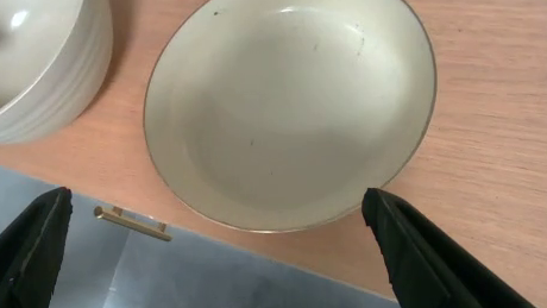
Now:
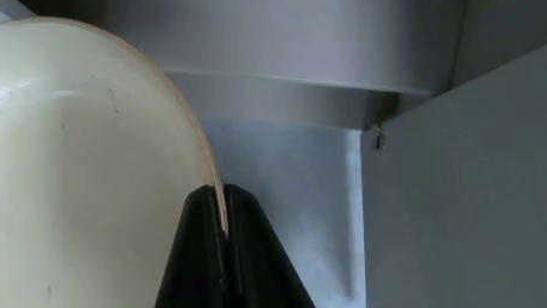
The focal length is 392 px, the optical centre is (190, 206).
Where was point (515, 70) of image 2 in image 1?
out of view
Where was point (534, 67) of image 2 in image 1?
out of view
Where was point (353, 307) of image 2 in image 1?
out of view
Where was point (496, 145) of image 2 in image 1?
out of view
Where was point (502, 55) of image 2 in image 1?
out of view
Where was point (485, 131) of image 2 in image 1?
out of view
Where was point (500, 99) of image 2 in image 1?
out of view
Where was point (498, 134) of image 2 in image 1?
out of view
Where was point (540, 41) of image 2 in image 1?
out of view
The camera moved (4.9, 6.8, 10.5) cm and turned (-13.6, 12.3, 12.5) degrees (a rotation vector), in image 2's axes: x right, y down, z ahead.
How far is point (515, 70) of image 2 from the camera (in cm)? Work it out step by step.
Same point in image 1: out of view, so can't triangulate
Estimated depth ≈ 30.8 cm
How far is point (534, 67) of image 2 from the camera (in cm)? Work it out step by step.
Same point in image 1: out of view, so can't triangulate
Estimated depth ≈ 28.6 cm
